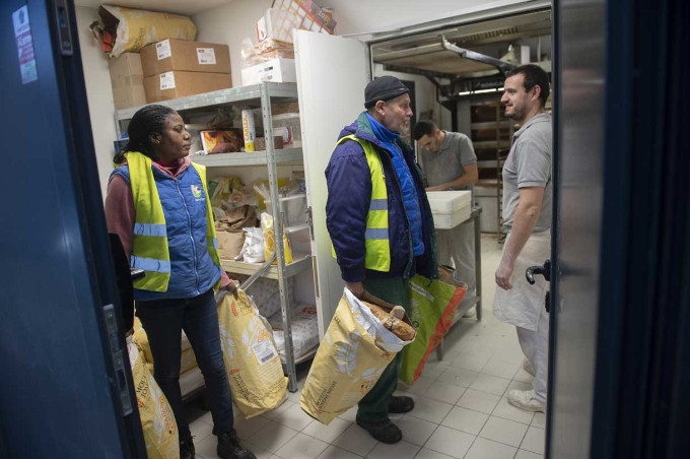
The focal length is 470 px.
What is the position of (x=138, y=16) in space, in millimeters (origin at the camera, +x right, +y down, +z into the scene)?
(-1407, -1448, 3223)

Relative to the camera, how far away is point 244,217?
10.6ft

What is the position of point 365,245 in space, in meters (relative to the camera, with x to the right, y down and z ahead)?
(0.09, 0.07, 2.13)

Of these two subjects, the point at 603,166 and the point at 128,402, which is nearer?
the point at 603,166

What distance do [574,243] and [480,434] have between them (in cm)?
187

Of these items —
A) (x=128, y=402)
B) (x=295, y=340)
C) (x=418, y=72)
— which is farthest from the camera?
(x=418, y=72)

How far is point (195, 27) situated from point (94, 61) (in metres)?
0.76

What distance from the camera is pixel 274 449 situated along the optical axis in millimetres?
2357

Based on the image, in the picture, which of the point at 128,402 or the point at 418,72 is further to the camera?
the point at 418,72

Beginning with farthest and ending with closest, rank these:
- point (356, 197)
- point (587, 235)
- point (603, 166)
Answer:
point (356, 197)
point (587, 235)
point (603, 166)

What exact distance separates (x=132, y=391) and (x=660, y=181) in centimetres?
105

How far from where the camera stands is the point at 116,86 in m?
3.46

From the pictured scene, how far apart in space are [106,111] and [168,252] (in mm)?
2104

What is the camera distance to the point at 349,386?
6.57 ft

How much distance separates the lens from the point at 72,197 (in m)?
0.91

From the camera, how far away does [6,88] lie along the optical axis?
1036mm

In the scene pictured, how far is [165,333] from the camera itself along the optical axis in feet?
6.68

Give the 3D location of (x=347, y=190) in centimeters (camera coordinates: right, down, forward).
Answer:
(1, -17, 207)

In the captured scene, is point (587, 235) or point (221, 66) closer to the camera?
point (587, 235)

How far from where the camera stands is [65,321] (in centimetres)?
106

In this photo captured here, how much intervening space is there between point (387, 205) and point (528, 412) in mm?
1412

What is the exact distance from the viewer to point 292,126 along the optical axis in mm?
2873

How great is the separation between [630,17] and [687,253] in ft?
0.81
